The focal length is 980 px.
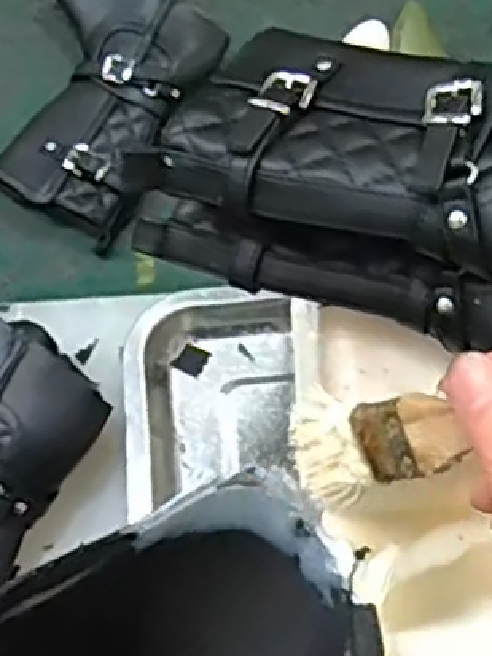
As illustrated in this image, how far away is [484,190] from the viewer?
0.313 meters

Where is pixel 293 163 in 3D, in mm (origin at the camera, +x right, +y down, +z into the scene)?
(17, -58, 340)

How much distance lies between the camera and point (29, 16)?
29.45 inches

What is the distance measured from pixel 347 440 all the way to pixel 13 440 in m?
0.264

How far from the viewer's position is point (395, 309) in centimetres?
35.9

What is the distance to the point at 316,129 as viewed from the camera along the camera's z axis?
34.6cm

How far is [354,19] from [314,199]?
42.9cm

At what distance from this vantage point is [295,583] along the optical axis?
0.288 m

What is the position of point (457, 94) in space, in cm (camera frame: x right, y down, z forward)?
(7.2, -7.9, 32.8)

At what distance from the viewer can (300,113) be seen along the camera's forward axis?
0.352m

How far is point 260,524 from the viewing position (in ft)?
0.941

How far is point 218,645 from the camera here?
28.5cm

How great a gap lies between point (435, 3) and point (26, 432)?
1.475 ft

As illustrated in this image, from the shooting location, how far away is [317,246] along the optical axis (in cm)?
37.1

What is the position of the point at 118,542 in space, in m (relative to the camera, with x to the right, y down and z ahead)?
(-0.032, 0.054, 0.252)
